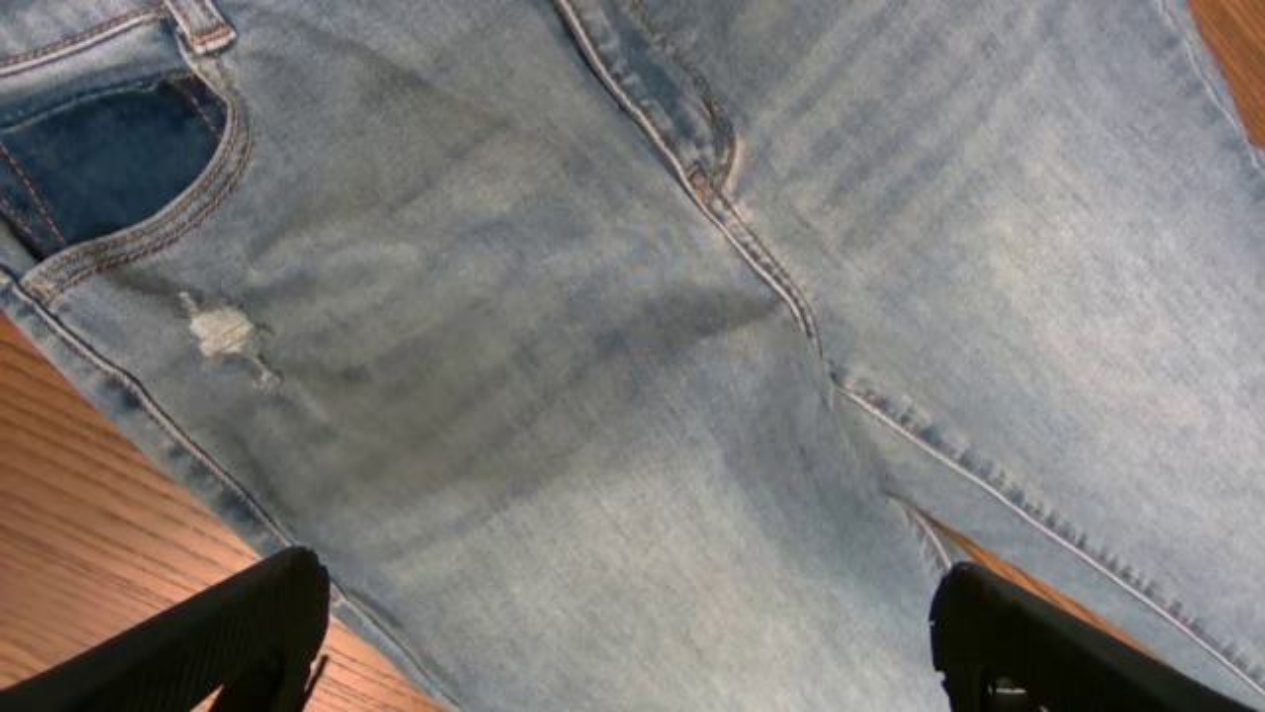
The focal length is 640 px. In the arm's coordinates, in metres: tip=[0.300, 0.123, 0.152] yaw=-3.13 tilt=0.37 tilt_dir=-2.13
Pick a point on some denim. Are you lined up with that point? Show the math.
Denim: pixel (629, 297)
Going straight down, the gripper lands at: (547, 384)
Gap right in the image ≈ 0.032 m
Gap up in the image ≈ 0.034 m
Image right, in the arm's axes = (cos(yaw), sin(yaw)) = (cos(-3.13), sin(-3.13)) = (-1.000, -0.012)
Image up, in the arm's axes = (-sin(yaw), cos(yaw)) = (0.012, -1.000)
Move = gap right · image right + gap up · image up = 0.032 · (-1.000, -0.012) + 0.034 · (0.012, -1.000) = (-0.032, -0.034) m
New position = tip + move = (0.300, 0.123) + (-0.032, -0.034) = (0.268, 0.089) m
Length of the move = √((-0.032)² + (-0.034)²) = 0.047 m
Lined up (within 0.02 m)? 0.047 ≥ 0.02, so no
